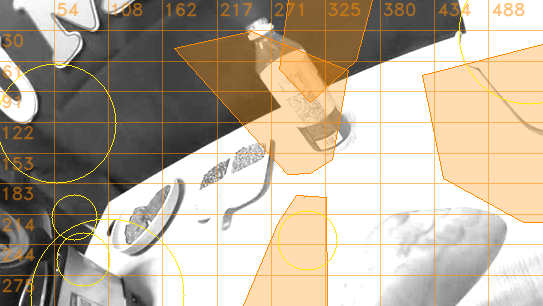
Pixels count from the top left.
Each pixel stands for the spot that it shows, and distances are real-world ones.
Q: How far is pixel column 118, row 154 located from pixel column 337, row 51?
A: 62.0 cm
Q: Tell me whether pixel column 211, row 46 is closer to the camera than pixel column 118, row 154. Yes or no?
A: Yes
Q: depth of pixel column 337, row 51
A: 56.2 cm
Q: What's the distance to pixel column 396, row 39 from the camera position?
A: 52.9 cm
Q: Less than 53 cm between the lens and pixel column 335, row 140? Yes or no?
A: Yes
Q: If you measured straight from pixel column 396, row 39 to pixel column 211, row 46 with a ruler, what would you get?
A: 34.6 cm
